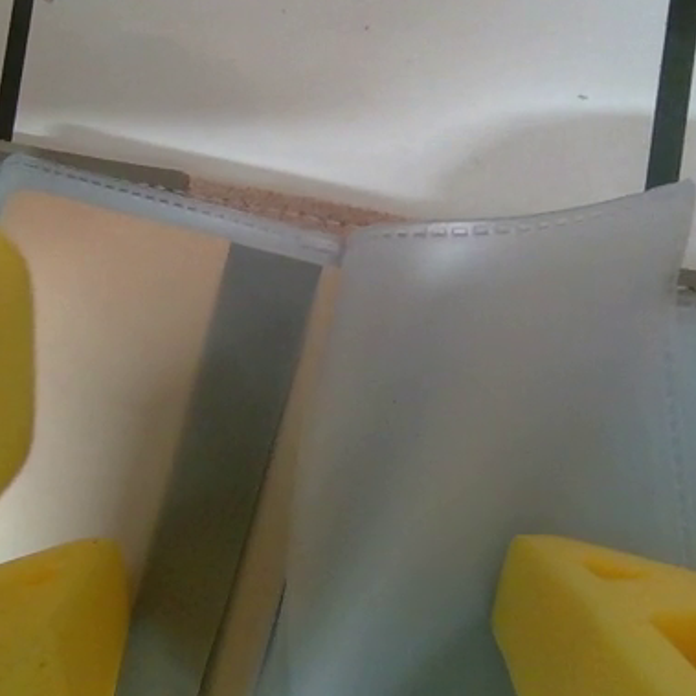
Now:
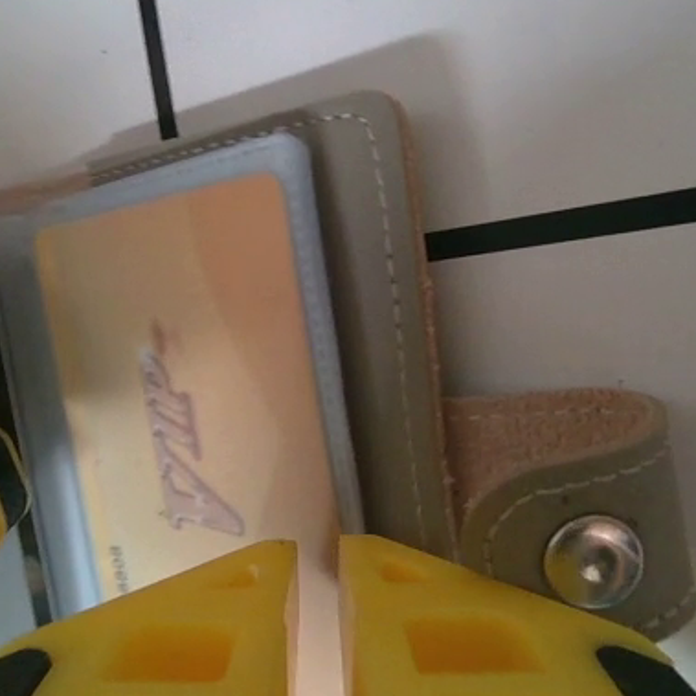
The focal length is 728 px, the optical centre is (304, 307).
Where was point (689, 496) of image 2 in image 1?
out of view
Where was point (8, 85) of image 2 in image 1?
[390, 76]
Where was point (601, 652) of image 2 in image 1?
on the gripper
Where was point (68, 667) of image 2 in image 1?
on the gripper
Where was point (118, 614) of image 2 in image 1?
on the gripper
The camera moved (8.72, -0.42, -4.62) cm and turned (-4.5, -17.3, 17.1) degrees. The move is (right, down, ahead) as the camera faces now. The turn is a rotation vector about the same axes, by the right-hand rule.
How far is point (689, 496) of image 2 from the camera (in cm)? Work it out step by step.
In image 1: out of view, so can't triangulate
Depth by eye ~ 8.7 cm
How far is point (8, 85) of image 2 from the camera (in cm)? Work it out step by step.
In image 1: (390, 76)
Lens distortion: small
Without the rotation = (390, 76) rotated by (4.5, 17.3, -17.1) degrees = (540, -59)
Disparity in x = 540 - 8 = 532 px
Pixels from centre = 540 - 304 = 236 px
Depth = (focal length * move right - pixels from centre * move ahead) / disparity = (728 * 8.72 - 236 * (-4.62)) / 532 = (6348.16 - (-1090.32)) / 532 = 7438.48 / 532 = 14.0 cm
